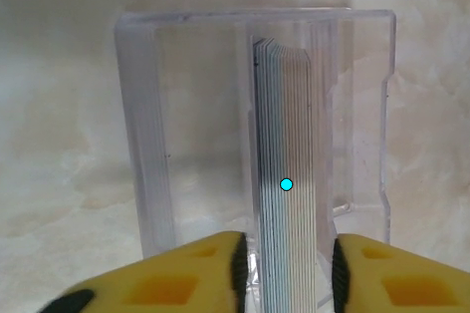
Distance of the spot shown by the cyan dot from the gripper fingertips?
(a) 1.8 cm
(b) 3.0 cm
a
